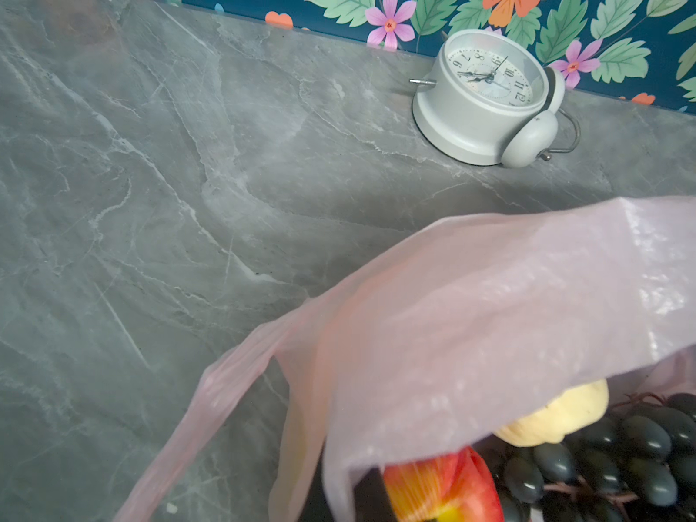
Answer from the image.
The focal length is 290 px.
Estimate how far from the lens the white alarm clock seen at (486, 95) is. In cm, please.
Approximately 25.6 centimetres.
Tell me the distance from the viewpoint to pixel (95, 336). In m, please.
About 0.173 metres from the camera.
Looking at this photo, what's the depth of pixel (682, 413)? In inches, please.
The depth is 6.3 inches.
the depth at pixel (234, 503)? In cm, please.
Estimated at 15.1 centimetres.
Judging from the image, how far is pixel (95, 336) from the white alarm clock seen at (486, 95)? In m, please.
It's about 0.333 metres.
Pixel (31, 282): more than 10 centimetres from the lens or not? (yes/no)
yes
